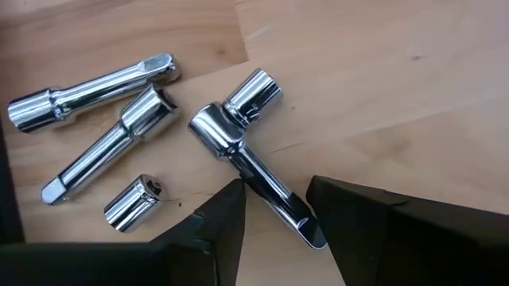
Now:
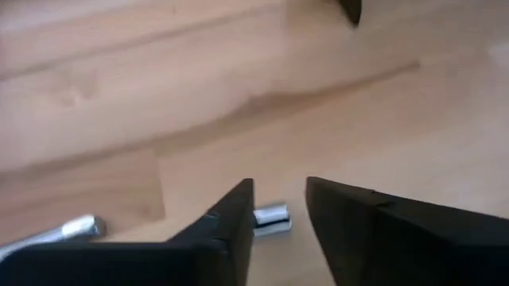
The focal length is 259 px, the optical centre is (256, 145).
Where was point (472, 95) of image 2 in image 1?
out of view
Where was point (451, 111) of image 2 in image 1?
out of view
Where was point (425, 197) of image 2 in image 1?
out of view
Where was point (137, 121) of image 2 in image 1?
out of view
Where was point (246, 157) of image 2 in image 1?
out of view
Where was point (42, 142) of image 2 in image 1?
out of view
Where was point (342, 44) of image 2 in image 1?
out of view
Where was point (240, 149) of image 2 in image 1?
out of view
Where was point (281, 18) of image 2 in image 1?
out of view
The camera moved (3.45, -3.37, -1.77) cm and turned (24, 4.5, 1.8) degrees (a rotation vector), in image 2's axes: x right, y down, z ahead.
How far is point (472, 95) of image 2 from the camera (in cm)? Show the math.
Match in image 1: out of view, so can't triangulate
Depth by eye ~ 16.0 cm
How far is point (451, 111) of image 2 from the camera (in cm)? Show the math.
Match in image 1: out of view, so can't triangulate
Depth by eye ~ 15.5 cm
